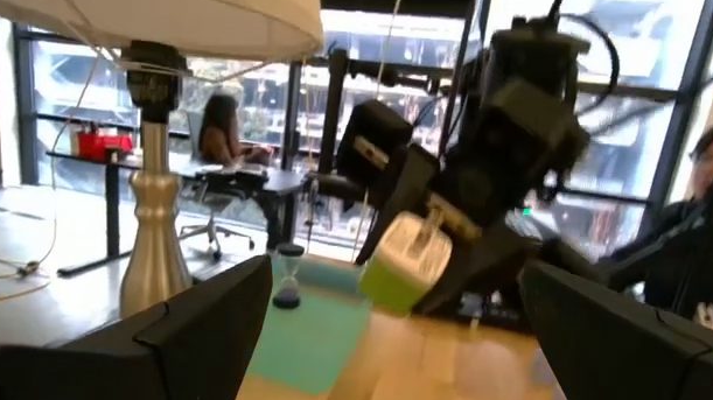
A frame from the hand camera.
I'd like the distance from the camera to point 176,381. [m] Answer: 0.064
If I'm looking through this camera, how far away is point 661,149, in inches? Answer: 113.9
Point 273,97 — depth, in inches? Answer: 141.4
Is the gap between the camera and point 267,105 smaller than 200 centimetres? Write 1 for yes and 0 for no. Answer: 0
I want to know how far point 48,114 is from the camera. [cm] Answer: 408.5
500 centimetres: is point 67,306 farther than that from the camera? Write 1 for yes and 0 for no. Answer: 0
